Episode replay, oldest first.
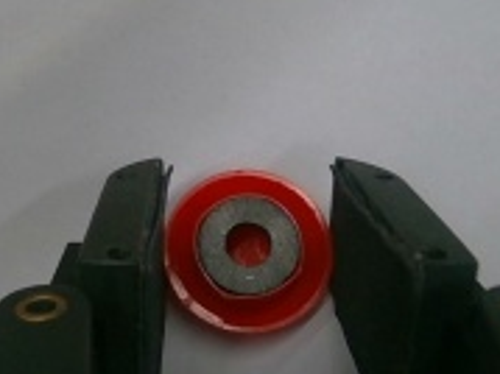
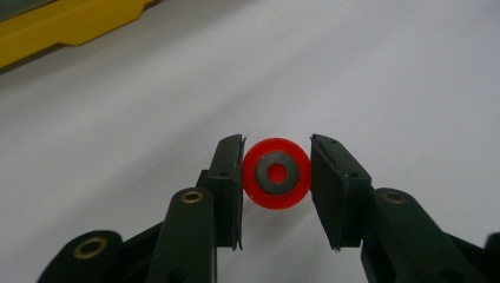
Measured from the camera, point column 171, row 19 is 0.197 m away.
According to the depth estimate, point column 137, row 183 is 0.137 m from the camera.
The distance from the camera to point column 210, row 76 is 0.173 m.
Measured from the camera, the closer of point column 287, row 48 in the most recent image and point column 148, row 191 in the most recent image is point column 148, row 191 in the most recent image.
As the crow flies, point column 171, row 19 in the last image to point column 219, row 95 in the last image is 0.083 m.
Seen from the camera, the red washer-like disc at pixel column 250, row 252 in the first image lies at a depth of 0.096 m.
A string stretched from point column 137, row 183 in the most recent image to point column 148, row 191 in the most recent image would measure 0.008 m.
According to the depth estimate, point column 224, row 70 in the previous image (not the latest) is 0.127 m from the camera.
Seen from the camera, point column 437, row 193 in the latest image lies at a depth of 0.141 m.
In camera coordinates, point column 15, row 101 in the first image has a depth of 0.120 m.
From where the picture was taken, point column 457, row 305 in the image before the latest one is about 0.068 m away.
